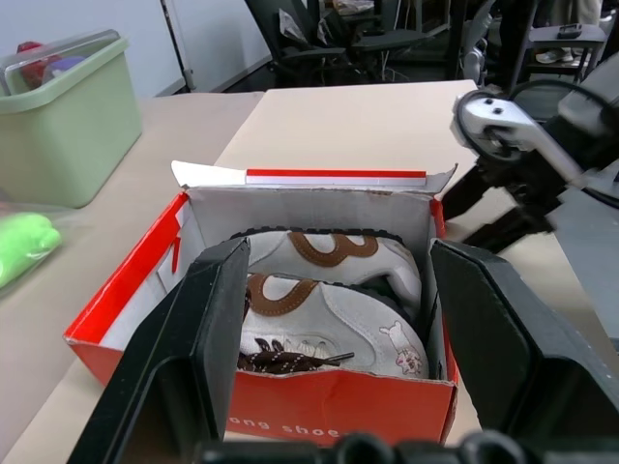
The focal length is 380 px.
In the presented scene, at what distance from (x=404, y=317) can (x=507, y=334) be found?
0.511 ft

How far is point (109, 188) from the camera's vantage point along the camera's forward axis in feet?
1.615

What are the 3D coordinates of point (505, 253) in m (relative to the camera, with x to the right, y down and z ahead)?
(0.167, 0.019, 0.318)

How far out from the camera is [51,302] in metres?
0.333

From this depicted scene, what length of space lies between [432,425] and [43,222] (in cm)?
39.6

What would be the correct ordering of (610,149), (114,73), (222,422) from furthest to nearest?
(114,73), (610,149), (222,422)

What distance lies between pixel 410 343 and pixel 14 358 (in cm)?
29.6

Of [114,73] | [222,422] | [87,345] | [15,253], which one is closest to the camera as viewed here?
[222,422]

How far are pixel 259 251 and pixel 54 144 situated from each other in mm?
297

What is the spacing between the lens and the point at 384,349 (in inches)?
8.03

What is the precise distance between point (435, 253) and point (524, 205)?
0.213 meters

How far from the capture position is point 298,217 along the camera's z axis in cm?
29.1

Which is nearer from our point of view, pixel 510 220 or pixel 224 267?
pixel 224 267

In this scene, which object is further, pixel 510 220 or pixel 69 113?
pixel 69 113

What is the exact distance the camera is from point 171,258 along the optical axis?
28.2 centimetres

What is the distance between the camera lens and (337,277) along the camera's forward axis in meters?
0.249

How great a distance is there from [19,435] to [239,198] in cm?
21.1

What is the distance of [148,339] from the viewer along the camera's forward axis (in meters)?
0.063

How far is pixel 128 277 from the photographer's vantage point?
0.241m

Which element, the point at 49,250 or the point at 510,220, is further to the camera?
the point at 49,250

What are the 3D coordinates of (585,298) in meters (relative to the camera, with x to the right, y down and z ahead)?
(0.207, 0.050, 0.278)

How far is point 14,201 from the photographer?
440 millimetres

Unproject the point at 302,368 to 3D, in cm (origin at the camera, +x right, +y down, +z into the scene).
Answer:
(-0.3, 6.9, 19.0)
